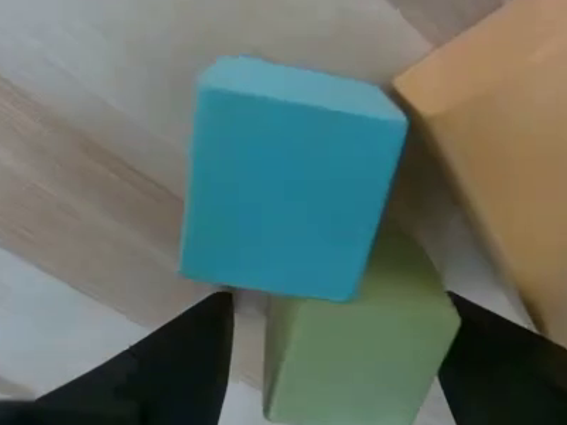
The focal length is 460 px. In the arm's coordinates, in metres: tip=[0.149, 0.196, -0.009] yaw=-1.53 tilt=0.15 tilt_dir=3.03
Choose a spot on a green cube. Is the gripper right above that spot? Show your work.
Green cube: pixel (358, 347)
Where the gripper would land: (335, 311)
Error right in the picture ~ 0.002 m
Error up in the picture ~ 0.012 m, ignoring height (the point only appears below the landing spot because of the viewpoint)
Picture right, in the arm's axes = (cos(yaw), sin(yaw)) = (cos(-1.53), sin(-1.53)) = (0.041, -0.999)
Picture up, in the arm's axes = (-sin(yaw), cos(yaw)) = (0.999, 0.041)
Move = error right * picture right + error up * picture up = 0.002 * (0.041, -0.999) + 0.012 * (0.999, 0.041) = (0.012, -0.002) m
Goal = tip + move = (0.149, 0.196) + (0.012, -0.002) = (0.161, 0.194) m
Length of the move = sqrt(0.012**2 + (-0.002)**2) = 0.012 m
Lined up (within 0.02 m)? 0.012 < 0.02, so yes
